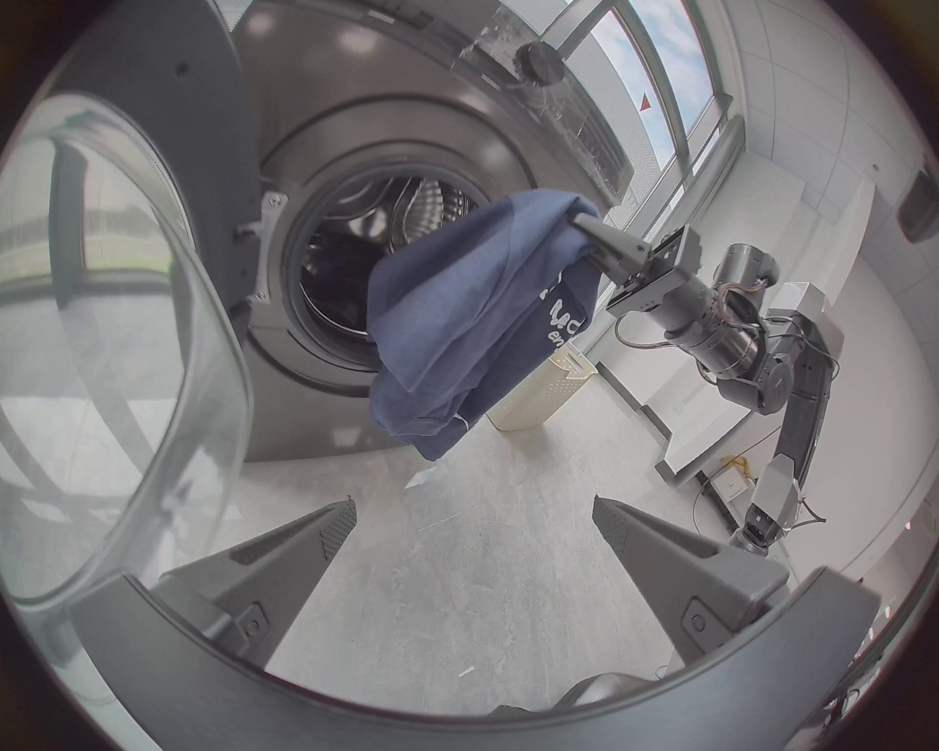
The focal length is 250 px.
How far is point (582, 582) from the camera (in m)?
0.599
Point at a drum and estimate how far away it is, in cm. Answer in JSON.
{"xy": [361, 263], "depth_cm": 53.4}
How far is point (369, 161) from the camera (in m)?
0.203
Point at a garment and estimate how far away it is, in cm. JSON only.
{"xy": [470, 313], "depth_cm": 17.8}
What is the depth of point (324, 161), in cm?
18.3
